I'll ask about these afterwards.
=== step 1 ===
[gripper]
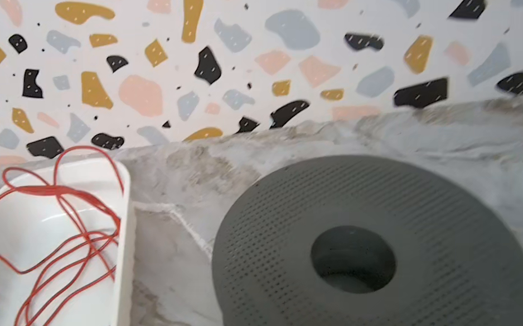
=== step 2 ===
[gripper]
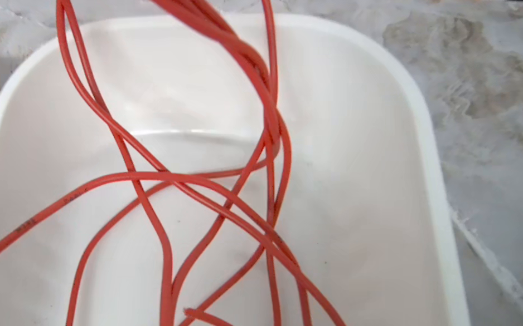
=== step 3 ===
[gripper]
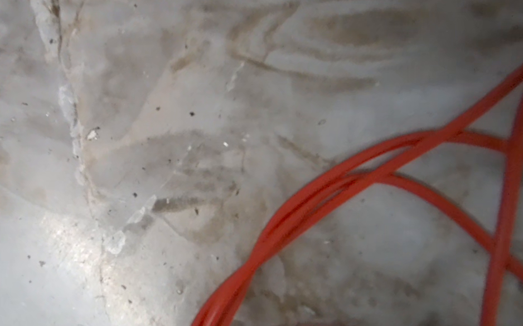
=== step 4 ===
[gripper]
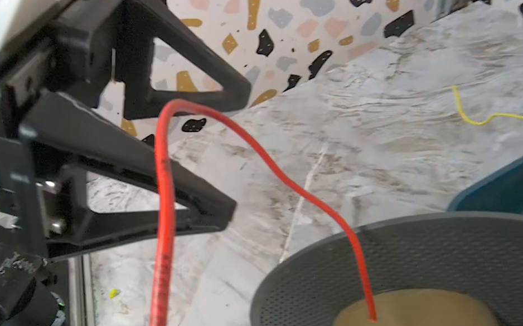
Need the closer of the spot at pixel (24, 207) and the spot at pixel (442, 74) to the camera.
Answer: the spot at pixel (24, 207)
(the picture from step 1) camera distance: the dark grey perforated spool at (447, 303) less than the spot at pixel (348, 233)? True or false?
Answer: true
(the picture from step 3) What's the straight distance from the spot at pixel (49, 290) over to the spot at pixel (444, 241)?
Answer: 12.8 centimeters
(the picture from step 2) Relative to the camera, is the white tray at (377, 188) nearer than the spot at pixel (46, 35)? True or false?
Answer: true
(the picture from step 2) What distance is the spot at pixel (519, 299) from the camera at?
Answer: 19.6 centimeters
